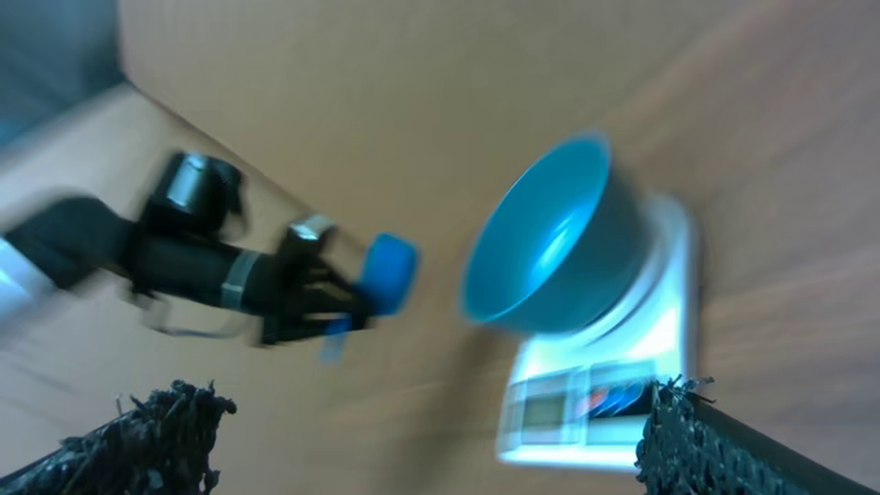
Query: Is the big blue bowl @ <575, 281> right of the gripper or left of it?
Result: right
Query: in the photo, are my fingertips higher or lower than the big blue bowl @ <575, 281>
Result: lower
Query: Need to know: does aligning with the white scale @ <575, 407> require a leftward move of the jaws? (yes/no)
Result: no
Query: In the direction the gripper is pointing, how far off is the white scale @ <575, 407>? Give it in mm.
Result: roughly 160 millimeters
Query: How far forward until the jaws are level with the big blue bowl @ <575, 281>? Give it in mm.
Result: roughly 179 millimeters
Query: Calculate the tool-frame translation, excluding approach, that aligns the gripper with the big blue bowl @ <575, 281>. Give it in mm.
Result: 88 millimeters to the right, 68 millimeters down
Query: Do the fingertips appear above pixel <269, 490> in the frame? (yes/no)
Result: yes
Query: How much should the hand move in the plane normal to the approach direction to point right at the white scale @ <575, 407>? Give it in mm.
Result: 94 millimeters to the right, 156 millimeters down
